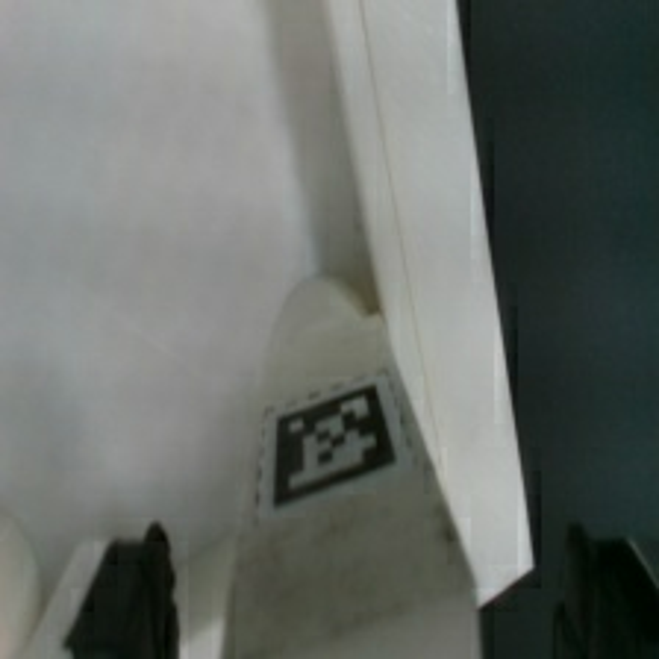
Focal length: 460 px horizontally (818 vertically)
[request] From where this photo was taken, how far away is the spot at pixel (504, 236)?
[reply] 6 inches
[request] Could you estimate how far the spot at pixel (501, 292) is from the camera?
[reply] 6 inches
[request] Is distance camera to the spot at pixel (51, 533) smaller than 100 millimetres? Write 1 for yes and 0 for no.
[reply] 0
